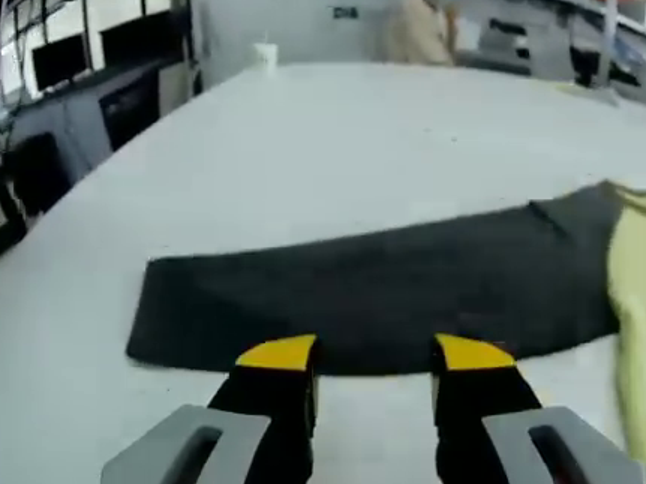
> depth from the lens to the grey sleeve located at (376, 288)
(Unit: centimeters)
around 19.8 centimeters
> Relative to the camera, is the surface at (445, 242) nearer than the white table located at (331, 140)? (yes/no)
yes
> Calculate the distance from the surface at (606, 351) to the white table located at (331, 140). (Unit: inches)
around 14.5 inches
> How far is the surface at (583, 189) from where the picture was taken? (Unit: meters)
around 0.261 meters
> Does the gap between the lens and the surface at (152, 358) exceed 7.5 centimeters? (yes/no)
yes
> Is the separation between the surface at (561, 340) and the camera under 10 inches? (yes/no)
yes
